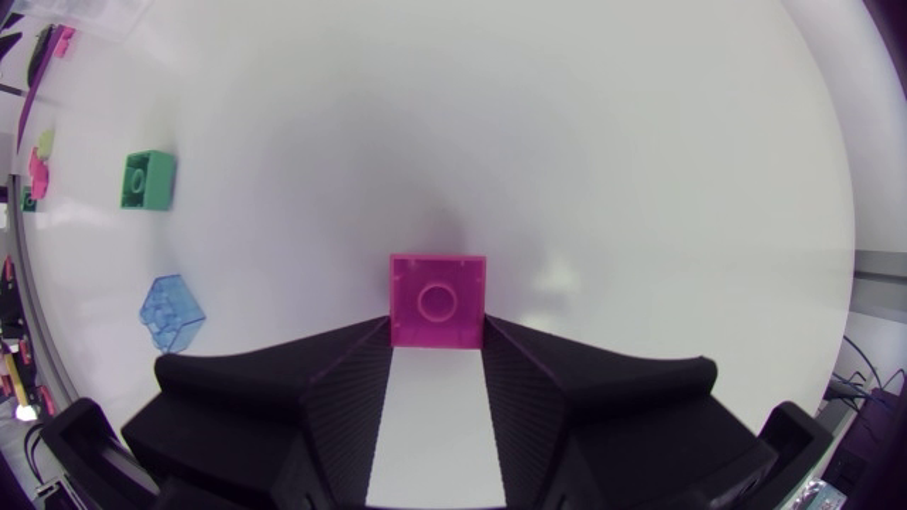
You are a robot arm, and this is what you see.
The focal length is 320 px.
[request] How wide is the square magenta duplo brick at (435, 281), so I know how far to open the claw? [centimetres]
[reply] Approximately 3 centimetres.
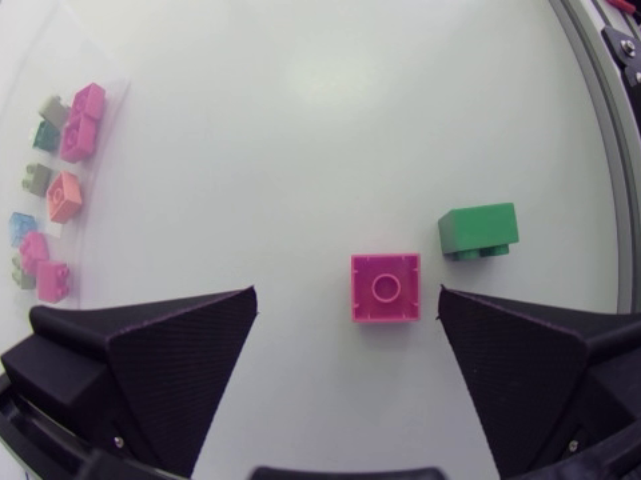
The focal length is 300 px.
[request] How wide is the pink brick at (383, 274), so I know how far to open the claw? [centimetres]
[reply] Approximately 3 centimetres.
